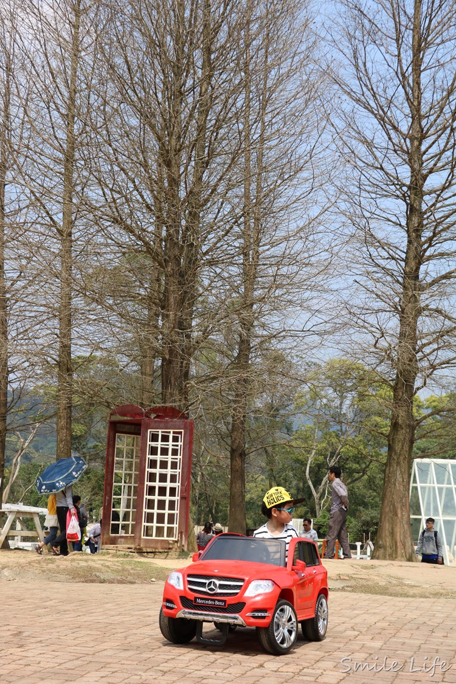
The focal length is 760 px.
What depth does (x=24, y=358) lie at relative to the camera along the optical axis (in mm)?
17625

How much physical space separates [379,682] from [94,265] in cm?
1286

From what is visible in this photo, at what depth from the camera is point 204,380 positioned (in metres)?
18.6

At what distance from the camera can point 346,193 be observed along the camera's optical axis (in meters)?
20.9

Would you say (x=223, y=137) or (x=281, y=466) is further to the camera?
(x=281, y=466)

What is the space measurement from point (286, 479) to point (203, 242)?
3420 centimetres

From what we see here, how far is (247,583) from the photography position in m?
6.85

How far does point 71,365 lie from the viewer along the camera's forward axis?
18750mm

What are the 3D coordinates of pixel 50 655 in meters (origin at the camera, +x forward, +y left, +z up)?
(6.41, 1.50, -2.64)

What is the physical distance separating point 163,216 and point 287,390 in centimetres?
511

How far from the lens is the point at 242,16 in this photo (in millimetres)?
18219

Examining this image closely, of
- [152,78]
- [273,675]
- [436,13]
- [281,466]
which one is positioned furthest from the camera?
[281,466]

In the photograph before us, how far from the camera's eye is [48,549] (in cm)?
1720

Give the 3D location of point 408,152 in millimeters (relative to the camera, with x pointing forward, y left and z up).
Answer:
(20969, -4965, 5208)

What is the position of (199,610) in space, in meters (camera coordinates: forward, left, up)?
(6.89, 0.26, -2.43)

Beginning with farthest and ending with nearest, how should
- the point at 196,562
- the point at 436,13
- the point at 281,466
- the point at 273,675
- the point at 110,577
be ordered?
1. the point at 281,466
2. the point at 436,13
3. the point at 110,577
4. the point at 196,562
5. the point at 273,675

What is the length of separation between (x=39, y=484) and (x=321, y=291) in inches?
310

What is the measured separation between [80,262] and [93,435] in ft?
58.8

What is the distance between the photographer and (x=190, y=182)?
18.2 metres

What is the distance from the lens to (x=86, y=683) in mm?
5426

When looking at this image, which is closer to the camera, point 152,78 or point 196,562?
point 196,562

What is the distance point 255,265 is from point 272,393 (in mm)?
3173
